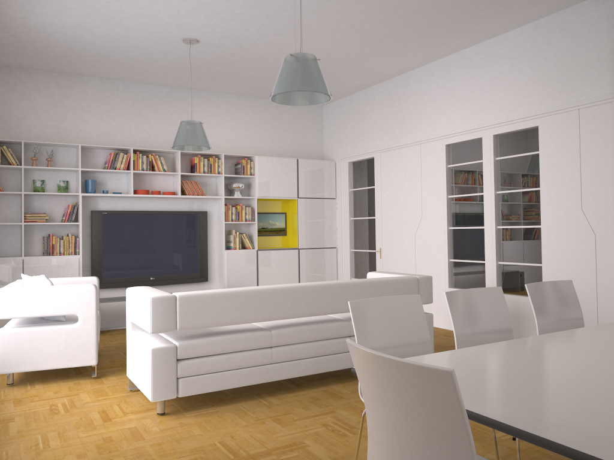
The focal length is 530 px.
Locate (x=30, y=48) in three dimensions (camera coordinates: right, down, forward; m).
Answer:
(-3.27, -2.02, 6.30)

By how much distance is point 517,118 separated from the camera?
5.84 metres

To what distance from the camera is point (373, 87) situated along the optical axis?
8124 mm

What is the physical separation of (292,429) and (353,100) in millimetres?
6156

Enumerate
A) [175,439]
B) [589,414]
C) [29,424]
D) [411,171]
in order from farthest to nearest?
1. [411,171]
2. [29,424]
3. [175,439]
4. [589,414]

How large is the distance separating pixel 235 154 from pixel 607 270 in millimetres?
5223

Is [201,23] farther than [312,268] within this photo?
No

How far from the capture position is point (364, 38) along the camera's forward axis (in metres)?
6.12

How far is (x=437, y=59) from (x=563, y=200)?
8.53 ft

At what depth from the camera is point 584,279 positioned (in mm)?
5211

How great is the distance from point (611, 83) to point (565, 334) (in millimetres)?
3257

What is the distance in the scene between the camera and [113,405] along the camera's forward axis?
399 centimetres

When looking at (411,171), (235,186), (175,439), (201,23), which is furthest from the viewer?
(235,186)

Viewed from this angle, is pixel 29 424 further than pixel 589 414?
Yes

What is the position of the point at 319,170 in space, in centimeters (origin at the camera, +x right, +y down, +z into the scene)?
(21, -81, 887)

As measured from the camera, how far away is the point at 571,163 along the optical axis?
5.33 m

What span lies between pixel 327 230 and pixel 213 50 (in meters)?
3.65

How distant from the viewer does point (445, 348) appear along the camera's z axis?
5702mm

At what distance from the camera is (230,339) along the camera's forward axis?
3.95m

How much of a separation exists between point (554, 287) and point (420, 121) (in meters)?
4.11

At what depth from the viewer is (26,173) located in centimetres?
695

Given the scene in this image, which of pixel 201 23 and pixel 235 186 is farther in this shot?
pixel 235 186

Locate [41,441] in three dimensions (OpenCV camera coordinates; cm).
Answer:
(-165, 139, 330)
